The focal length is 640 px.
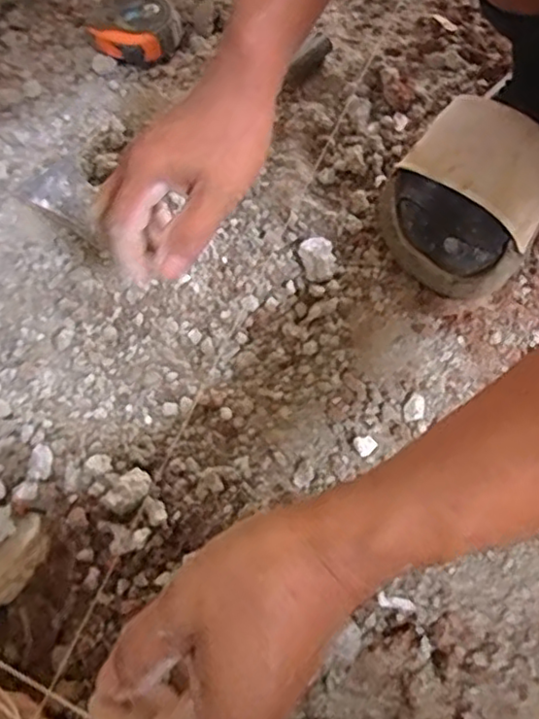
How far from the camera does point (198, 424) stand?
415 mm

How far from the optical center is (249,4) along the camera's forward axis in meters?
0.320

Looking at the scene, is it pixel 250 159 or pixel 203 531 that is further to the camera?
pixel 203 531

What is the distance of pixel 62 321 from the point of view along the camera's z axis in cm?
44.0

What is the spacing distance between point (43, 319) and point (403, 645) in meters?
0.291

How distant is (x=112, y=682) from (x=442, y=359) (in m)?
0.256

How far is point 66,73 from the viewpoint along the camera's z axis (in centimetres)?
53.7

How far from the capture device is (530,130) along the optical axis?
1.349 ft

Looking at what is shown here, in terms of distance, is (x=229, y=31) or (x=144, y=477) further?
(x=144, y=477)

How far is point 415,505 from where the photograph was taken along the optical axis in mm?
256

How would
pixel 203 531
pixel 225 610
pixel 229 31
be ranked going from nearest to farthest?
pixel 225 610 → pixel 229 31 → pixel 203 531

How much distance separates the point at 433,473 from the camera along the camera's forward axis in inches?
10.13

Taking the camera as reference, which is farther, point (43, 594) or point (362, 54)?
point (362, 54)

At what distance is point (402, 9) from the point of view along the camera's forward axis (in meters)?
0.572

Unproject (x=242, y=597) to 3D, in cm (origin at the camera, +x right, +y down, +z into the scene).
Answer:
(-1.0, 8.7, 27.0)

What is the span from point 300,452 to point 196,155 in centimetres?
18.8

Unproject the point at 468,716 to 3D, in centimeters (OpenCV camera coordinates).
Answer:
(9.9, 17.0, 35.7)

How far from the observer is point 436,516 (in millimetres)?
253

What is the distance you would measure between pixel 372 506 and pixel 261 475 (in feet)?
0.472

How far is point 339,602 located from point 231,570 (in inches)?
1.70

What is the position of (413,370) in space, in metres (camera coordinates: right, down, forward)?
(0.094, 0.004, 0.425)

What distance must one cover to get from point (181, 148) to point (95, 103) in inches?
9.62

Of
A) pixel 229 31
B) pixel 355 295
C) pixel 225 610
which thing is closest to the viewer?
pixel 225 610
